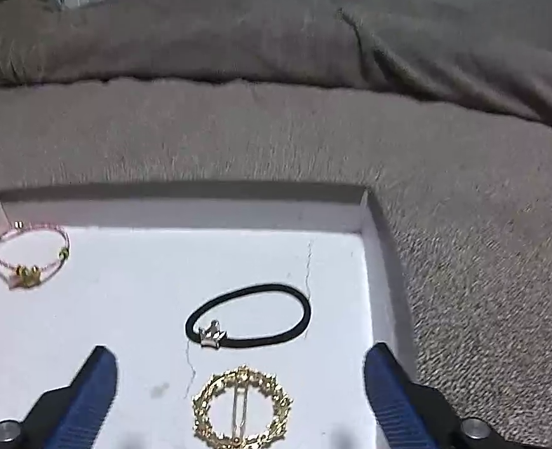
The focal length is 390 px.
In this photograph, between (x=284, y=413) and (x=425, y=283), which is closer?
(x=284, y=413)

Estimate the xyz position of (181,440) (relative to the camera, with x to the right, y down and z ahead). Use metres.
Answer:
(-0.036, 0.086, 0.137)

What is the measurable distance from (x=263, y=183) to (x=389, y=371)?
0.160 meters

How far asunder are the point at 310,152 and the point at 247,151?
0.060m

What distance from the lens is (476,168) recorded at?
1.131ft

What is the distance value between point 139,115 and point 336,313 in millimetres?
402

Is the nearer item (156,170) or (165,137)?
(156,170)

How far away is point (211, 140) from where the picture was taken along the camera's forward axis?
39.9cm

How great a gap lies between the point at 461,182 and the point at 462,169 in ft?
0.096

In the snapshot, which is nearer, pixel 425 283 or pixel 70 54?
pixel 425 283

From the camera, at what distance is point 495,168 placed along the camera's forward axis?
347mm

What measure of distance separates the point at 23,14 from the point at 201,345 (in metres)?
1.138

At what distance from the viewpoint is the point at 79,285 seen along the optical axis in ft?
0.706

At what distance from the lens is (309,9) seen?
2.137 feet

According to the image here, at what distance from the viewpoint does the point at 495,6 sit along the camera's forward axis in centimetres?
163.4

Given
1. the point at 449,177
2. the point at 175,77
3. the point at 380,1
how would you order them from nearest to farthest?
the point at 449,177, the point at 175,77, the point at 380,1

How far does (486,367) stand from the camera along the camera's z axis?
0.528 feet

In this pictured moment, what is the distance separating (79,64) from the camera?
679 millimetres

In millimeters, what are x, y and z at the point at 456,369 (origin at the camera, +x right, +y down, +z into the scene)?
(87, 66, 162)

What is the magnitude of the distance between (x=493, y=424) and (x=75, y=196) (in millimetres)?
289

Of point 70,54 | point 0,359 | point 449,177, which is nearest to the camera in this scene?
point 0,359

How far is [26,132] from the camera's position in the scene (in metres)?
0.468

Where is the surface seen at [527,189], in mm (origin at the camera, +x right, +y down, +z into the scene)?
(239, -37, 314)
